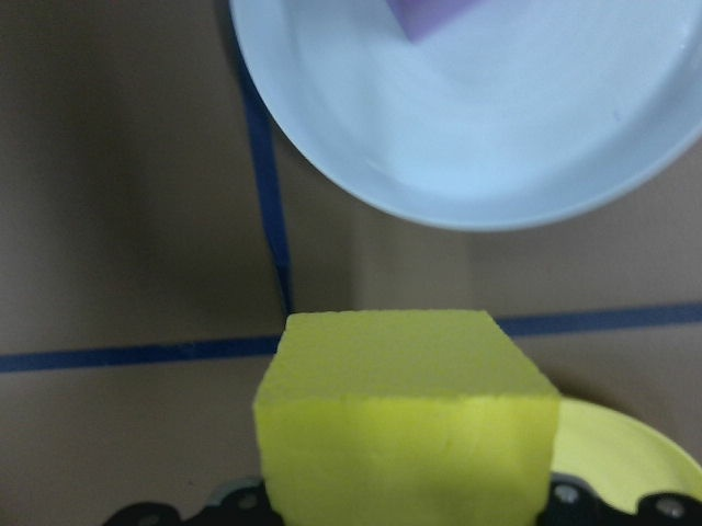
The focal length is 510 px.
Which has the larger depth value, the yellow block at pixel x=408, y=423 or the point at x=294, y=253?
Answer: point at x=294, y=253
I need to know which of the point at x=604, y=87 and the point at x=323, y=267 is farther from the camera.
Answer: point at x=323, y=267
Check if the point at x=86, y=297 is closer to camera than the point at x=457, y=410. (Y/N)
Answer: N
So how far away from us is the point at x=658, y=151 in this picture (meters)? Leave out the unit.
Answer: 0.183
